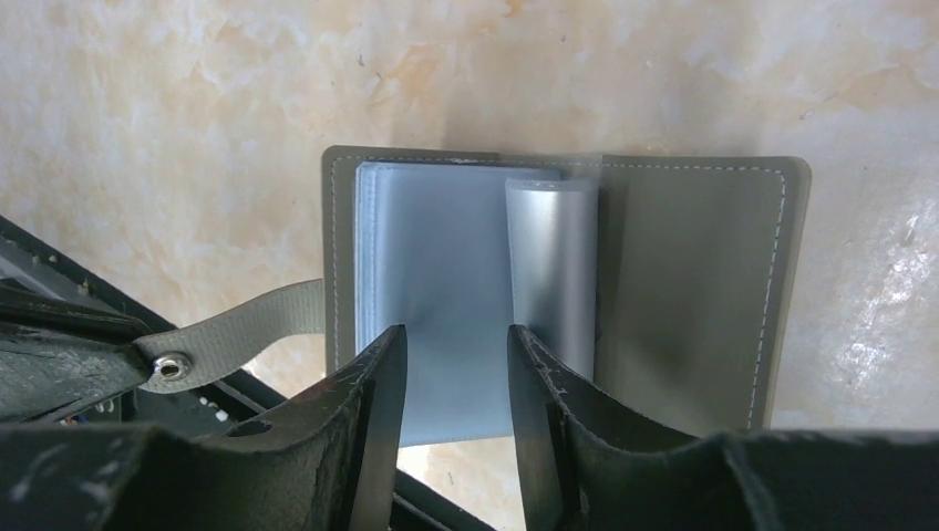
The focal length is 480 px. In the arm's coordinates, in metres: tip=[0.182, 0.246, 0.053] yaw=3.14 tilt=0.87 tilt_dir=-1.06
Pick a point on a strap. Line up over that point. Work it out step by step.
Strap: at (219, 343)
Going straight down, the gripper lands at: (471, 328)
Error right in the picture ≈ -0.055 m
Error up in the picture ≈ 0.000 m
Picture right, in the arm's axes = (cos(yaw), sin(yaw)) = (cos(3.14), sin(3.14)) = (-1.000, 0.002)
Picture up, in the arm's axes = (-sin(yaw), cos(yaw)) = (-0.002, -1.000)
Move = error right × picture right + error up × picture up = -0.055 × (-1.000, 0.002) + 0.000 × (-0.002, -1.000) = (0.055, 0.000) m
Goal = tip + move = (0.182, 0.246) + (0.055, 0.000) = (0.237, 0.246) m
Length of the move = √(0.055² + 0.000²) = 0.055 m
Lined up to begin with (within 0.02 m)? 0.055 ≥ 0.02, so no
